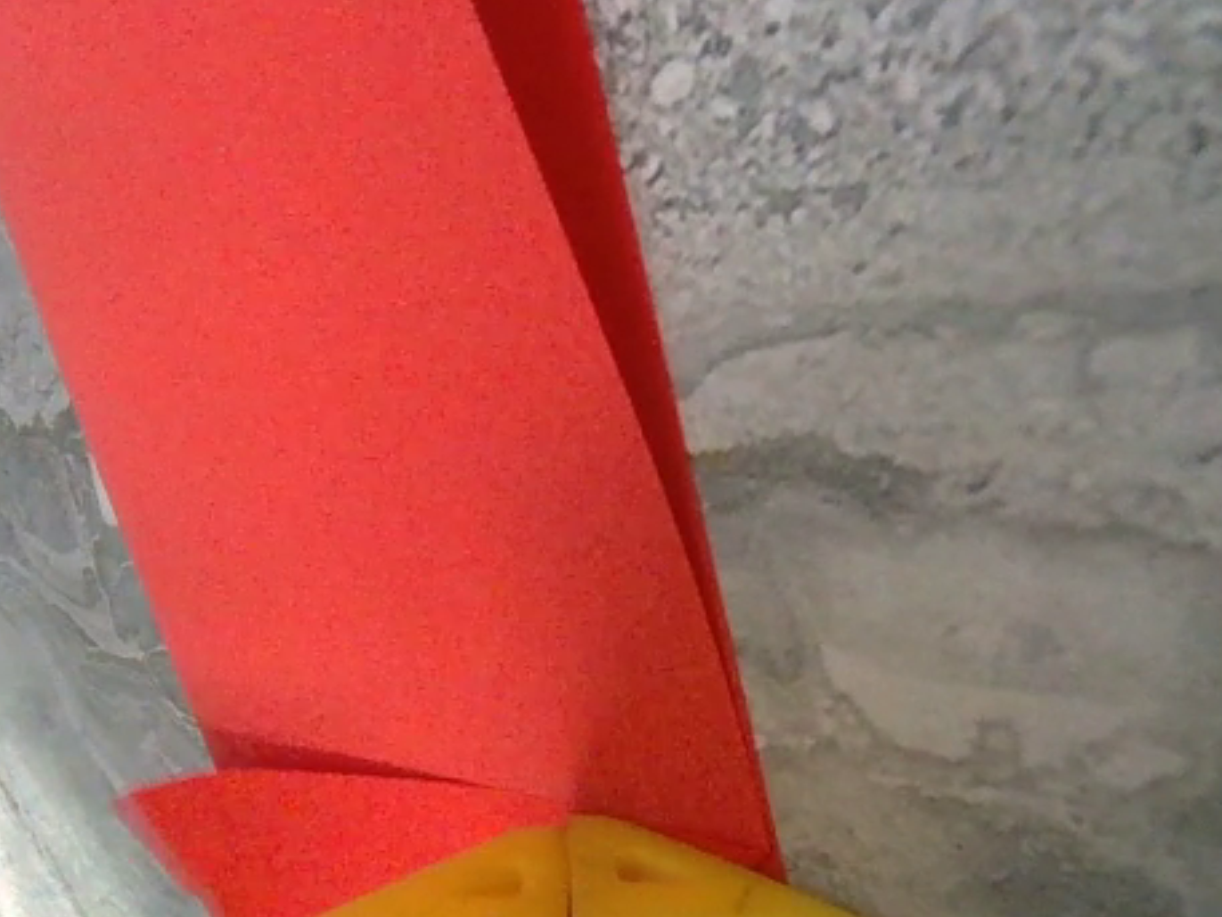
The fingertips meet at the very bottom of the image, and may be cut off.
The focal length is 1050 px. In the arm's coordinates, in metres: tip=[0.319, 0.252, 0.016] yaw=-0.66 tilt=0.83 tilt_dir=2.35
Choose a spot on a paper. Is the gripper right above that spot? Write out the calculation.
Paper: pixel (279, 92)
Going straight down, the gripper lands at: (590, 862)
Gap right in the picture ≈ -0.037 m
Gap up in the picture ≈ 0.067 m
Picture right, in the arm's axes = (cos(yaw), sin(yaw)) = (cos(-0.66), sin(-0.66)) = (0.790, -0.613)
Picture up, in the arm's axes = (-sin(yaw), cos(yaw)) = (0.613, 0.790)
Move = gap right · picture right + gap up · picture up = -0.037 · (0.790, -0.613) + 0.067 · (0.613, 0.790) = (0.012, 0.076) m
New position = tip + move = (0.319, 0.252) + (0.012, 0.076) = (0.331, 0.328) m
Length of the move = √(0.012² + 0.076²) = 0.077 m
Lined up (within 0.02 m)? 0.077 ≥ 0.02, so no
